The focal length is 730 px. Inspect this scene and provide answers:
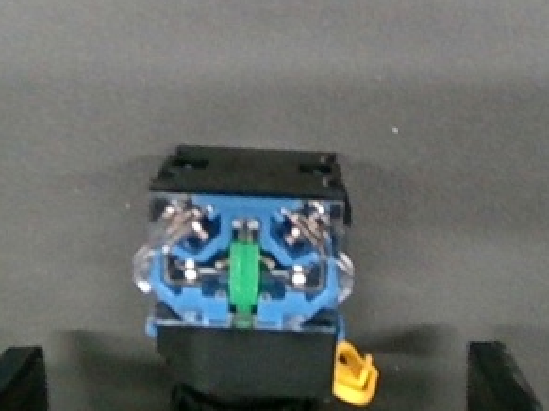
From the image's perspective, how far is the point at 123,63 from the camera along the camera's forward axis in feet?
0.465

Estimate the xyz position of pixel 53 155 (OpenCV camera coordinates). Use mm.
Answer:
(-44, -10, 149)

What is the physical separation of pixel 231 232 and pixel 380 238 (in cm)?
4.1

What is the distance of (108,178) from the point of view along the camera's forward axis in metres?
0.150

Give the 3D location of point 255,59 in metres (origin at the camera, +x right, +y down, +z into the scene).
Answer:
(-0.004, -0.029, 0.140)

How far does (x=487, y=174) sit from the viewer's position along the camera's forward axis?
14.7cm

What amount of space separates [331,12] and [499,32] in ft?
0.108

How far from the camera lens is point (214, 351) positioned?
0.128 meters

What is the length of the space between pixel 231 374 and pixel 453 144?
0.062m

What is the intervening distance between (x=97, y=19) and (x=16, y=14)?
16mm

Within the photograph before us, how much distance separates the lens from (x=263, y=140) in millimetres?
146

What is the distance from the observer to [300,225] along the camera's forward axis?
0.406ft

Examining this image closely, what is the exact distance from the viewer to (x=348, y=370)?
140 millimetres

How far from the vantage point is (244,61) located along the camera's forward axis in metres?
0.141

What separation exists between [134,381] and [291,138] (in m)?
0.065

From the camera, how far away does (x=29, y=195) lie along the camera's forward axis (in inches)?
5.99

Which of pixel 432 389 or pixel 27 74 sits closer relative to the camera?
pixel 27 74

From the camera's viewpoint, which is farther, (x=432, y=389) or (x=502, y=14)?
(x=432, y=389)

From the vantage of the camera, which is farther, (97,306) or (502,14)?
(97,306)

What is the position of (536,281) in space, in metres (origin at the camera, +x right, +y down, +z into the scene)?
(0.056, 0.016, 0.155)

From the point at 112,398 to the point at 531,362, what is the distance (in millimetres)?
92
